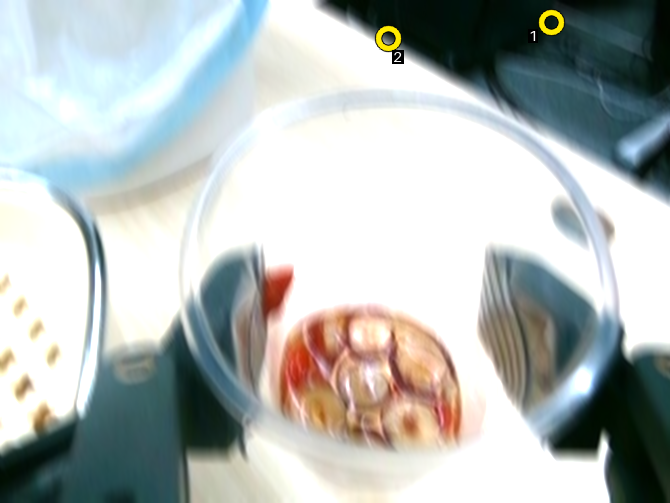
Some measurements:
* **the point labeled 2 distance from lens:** 1.94 m
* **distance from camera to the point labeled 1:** 2.10 m
